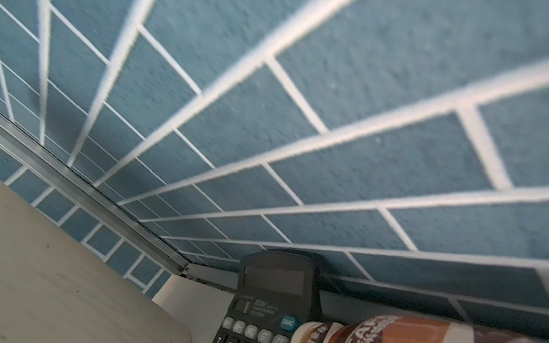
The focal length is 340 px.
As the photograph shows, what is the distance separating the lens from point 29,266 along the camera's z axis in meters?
0.303

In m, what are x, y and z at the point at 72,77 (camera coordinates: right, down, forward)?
(-0.142, -0.061, 0.292)

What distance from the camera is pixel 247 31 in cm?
13.8

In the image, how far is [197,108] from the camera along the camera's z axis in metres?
0.209

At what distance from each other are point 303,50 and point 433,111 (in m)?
0.050

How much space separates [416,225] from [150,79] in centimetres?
16.6

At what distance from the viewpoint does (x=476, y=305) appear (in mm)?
176

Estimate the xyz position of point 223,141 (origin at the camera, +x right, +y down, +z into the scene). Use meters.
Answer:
(-0.028, -0.016, 0.219)

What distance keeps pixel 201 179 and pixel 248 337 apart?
0.415 feet

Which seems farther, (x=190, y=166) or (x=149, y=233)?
(x=149, y=233)

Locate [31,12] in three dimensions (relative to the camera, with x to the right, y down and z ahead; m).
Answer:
(-0.139, -0.085, 0.247)

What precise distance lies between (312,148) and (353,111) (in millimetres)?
38

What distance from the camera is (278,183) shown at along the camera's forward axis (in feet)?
0.707

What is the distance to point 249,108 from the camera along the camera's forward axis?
175 millimetres

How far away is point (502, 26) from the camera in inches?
3.09

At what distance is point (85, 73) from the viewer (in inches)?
10.63

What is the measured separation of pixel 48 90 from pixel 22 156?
0.927ft

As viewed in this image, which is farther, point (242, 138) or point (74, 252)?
point (74, 252)

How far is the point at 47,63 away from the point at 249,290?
0.743 feet

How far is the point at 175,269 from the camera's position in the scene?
641mm

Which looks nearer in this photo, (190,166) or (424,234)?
(424,234)

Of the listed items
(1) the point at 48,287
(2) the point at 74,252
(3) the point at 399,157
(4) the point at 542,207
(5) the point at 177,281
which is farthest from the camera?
(5) the point at 177,281

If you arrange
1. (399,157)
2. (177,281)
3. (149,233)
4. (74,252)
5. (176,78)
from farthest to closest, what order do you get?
(149,233) → (177,281) → (74,252) → (176,78) → (399,157)
